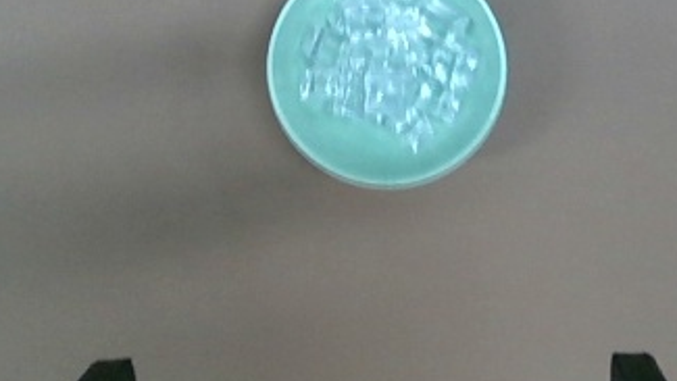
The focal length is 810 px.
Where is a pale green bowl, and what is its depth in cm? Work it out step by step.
Pixel: (361, 153)
Edge pixels: (267, 69), (505, 69)
Apparent span = 505 - 267 = 238 px
True span ≈ 13.5 cm
Distance from the camera = focal length × true span / apparent span = 810 × 13.5 / 238 = 45.9 cm
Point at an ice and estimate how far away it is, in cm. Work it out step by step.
Pixel: (392, 55)
Edge pixels: (321, 23), (467, 90)
Apparent span = √((467 - 321)² + (90 - 23)²) = 161 px
True span ≈ 9.4 cm
Distance from the camera = focal length × true span / apparent span = 810 × 9.4 / 161 = 47.3 cm
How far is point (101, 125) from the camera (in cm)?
51.0
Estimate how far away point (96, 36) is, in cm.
50.0
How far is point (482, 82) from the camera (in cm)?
47.3
